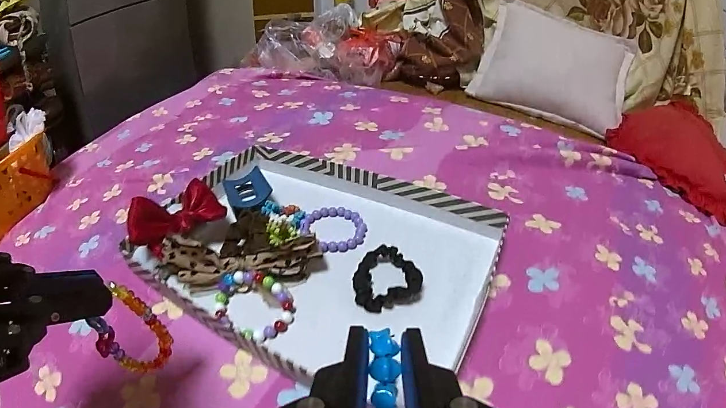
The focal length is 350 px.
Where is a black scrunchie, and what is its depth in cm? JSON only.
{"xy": [399, 293], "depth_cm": 28.3}
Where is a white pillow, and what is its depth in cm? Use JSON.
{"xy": [549, 68], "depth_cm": 73.1}
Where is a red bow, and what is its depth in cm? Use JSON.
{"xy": [150, 223], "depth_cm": 27.7}
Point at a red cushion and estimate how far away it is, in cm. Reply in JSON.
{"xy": [668, 138], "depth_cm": 52.3}
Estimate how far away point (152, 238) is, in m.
0.273
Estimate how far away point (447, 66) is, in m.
0.814
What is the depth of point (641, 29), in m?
0.624
